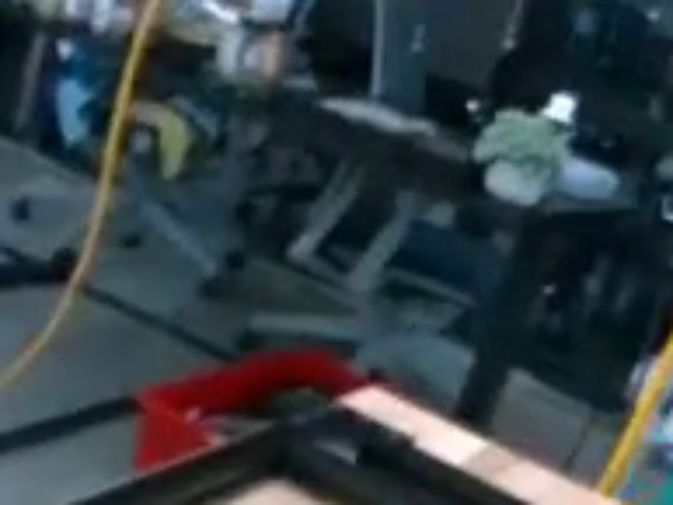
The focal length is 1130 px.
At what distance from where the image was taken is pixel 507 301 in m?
2.237

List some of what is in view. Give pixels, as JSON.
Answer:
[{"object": "thick yellow cable", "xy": [116, 134]}]

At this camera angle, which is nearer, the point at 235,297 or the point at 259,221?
the point at 235,297

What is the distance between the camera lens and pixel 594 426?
10.249 ft

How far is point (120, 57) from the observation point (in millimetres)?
2176

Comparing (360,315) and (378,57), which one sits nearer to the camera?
(378,57)

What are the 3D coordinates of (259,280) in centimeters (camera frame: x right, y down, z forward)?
(-21.8, 9.1, 361.4)

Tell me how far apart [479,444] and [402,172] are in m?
1.195

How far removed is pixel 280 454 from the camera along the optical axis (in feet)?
2.029

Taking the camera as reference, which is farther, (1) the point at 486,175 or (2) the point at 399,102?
(2) the point at 399,102

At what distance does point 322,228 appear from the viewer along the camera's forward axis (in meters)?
2.973

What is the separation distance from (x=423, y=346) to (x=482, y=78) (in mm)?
953

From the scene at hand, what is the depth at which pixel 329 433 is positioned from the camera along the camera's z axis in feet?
2.094

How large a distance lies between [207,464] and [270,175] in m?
3.227

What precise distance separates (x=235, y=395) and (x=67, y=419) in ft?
1.161

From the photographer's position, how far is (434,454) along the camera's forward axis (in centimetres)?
64.4

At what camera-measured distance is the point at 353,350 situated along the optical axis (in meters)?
3.007

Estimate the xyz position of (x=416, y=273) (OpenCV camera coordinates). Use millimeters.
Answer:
(213, 54, 2951)
